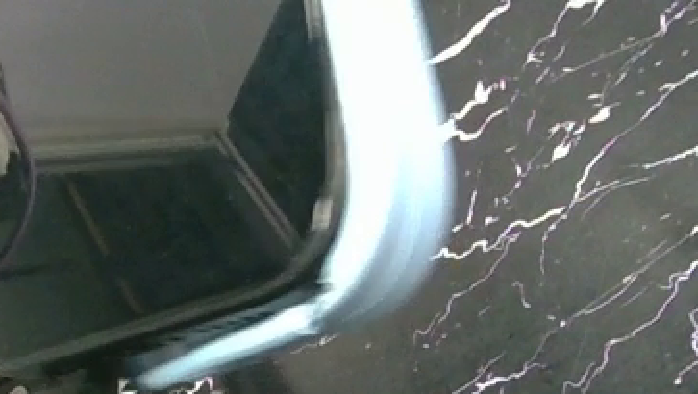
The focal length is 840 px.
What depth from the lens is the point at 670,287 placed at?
1.081 ft

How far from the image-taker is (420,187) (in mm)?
76

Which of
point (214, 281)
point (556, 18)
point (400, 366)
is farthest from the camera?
point (556, 18)

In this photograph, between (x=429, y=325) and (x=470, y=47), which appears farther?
(x=470, y=47)

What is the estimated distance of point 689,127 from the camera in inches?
14.04

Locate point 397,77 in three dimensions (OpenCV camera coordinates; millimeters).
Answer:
(4, -10, 76)

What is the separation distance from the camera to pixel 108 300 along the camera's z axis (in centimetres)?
9.1

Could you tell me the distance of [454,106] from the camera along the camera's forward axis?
0.428m

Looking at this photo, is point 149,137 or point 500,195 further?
point 500,195

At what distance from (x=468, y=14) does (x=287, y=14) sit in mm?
385

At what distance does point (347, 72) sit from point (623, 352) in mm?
279

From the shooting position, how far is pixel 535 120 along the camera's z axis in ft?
1.305

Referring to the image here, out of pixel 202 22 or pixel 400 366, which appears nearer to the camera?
pixel 202 22

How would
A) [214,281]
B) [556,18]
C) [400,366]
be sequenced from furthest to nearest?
[556,18] > [400,366] > [214,281]

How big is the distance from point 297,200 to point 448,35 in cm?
39.0

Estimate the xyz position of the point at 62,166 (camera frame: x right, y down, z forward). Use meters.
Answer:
(-0.037, -0.004, 0.102)

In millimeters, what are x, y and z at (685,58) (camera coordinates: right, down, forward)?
(136, -56, 372)

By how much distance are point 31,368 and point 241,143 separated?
4.5 centimetres

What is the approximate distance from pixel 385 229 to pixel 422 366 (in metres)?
0.303

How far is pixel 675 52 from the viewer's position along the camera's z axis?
37.7cm

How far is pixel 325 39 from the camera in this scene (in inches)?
3.00

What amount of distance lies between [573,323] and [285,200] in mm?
284

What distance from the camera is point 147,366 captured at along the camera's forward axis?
3.73 inches
